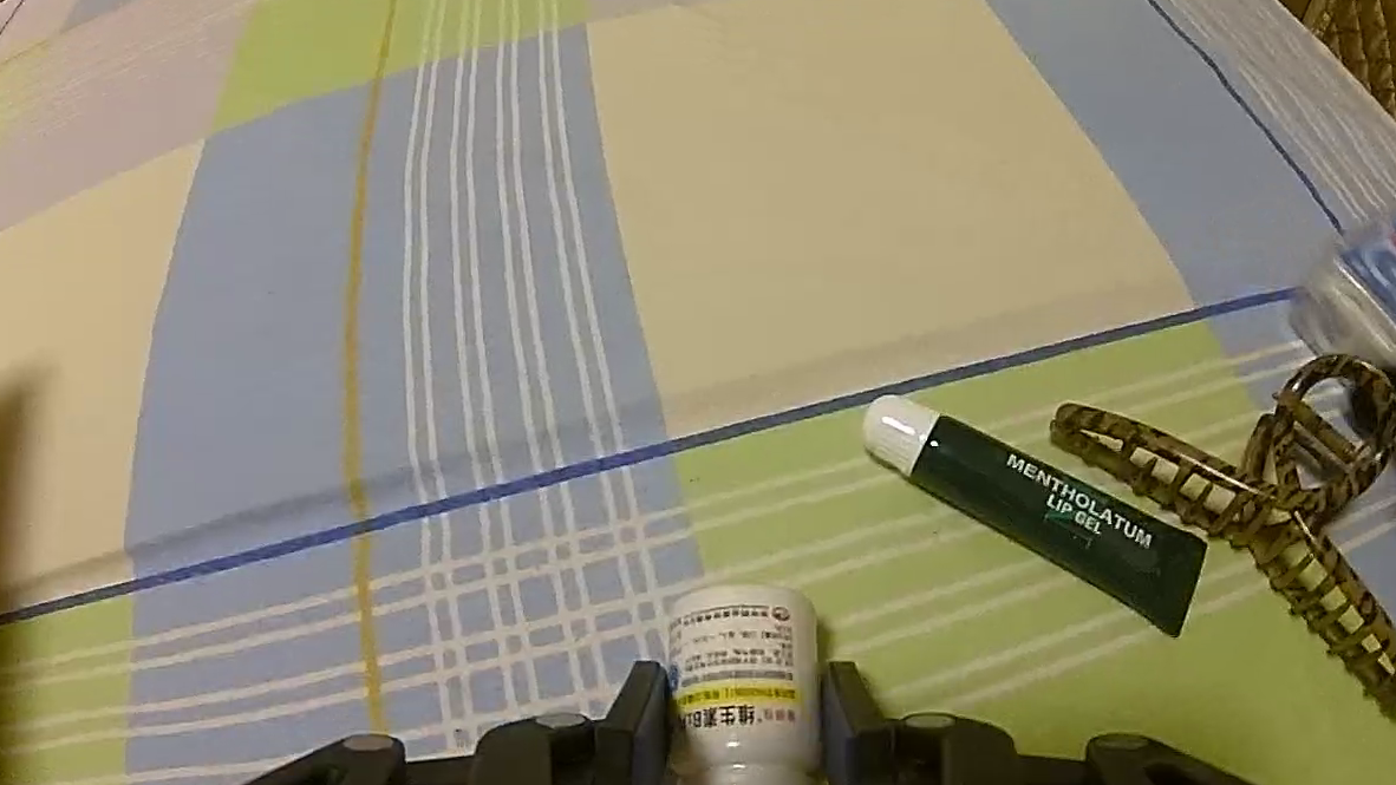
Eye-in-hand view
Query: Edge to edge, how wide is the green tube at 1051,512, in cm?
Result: 1.9 cm
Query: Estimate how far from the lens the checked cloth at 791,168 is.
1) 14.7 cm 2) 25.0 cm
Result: 2) 25.0 cm
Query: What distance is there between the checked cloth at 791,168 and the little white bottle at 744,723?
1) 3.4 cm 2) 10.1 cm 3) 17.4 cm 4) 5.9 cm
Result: 3) 17.4 cm
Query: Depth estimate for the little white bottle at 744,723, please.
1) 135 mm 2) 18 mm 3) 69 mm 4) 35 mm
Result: 1) 135 mm
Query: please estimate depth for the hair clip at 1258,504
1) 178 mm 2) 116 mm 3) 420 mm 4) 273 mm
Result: 1) 178 mm
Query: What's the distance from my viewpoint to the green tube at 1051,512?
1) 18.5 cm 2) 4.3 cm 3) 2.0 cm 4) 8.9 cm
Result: 1) 18.5 cm
